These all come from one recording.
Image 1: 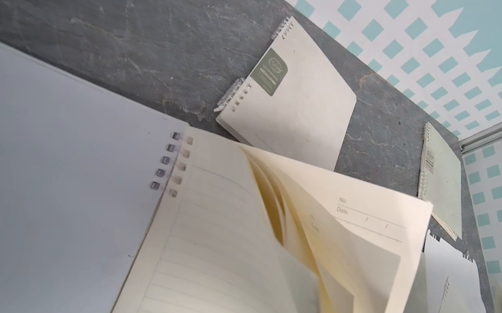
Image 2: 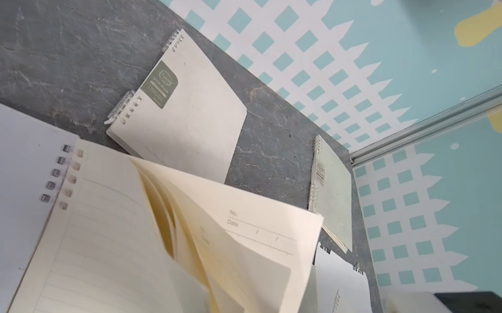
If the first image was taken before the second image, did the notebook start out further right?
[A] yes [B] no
[A] yes

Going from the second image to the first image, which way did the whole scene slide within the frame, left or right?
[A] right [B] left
[A] right

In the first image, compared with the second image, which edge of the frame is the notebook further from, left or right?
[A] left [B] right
[A] left

